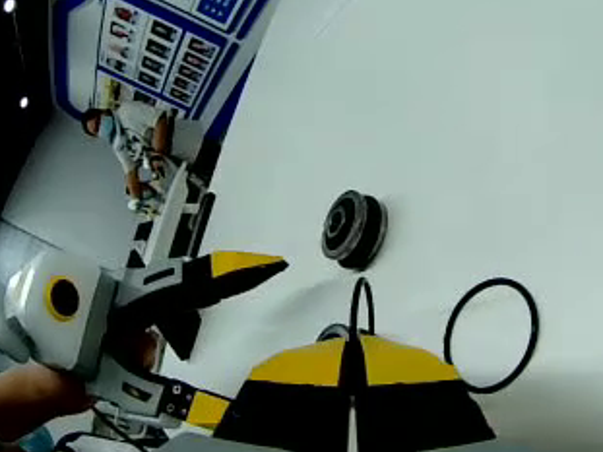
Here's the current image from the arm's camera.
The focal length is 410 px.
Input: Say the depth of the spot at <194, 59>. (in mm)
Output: I'd say 2958 millimeters.
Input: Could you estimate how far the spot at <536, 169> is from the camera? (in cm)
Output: I'd estimate 13.8 centimeters.
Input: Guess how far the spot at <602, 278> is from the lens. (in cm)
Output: About 10.1 centimeters from the camera.
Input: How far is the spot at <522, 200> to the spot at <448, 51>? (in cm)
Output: About 12.2 centimeters apart.
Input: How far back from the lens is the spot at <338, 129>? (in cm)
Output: Maybe 33.9 centimeters.
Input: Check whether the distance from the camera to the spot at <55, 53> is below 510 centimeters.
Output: Yes.
